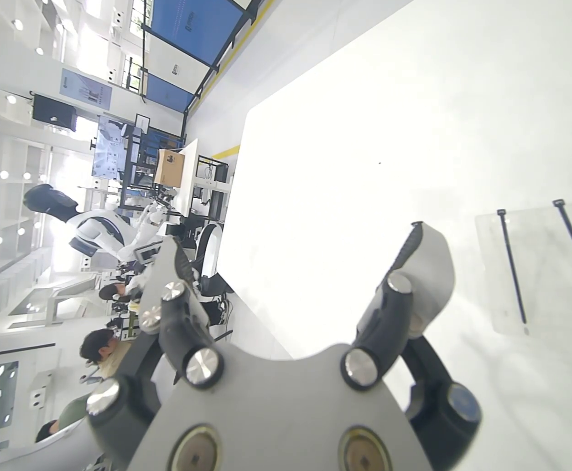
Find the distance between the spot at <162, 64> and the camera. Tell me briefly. The z-distance from the camera to the spot at <162, 64> is 124.7 in.
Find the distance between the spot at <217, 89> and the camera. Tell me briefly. The z-distance from the camera to the spot at <217, 89> is 127.6 in.
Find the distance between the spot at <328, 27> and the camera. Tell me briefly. The z-distance from the camera to the spot at <328, 27> is 53.0 in.
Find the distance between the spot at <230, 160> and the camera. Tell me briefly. The z-distance from the camera to the spot at <230, 160> is 103.7 in.
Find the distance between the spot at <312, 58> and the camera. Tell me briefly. The z-distance from the camera to the spot at <312, 58> is 58.2 in.
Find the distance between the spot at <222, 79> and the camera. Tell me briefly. The z-distance from the camera to the spot at <222, 79> is 121.1 in.
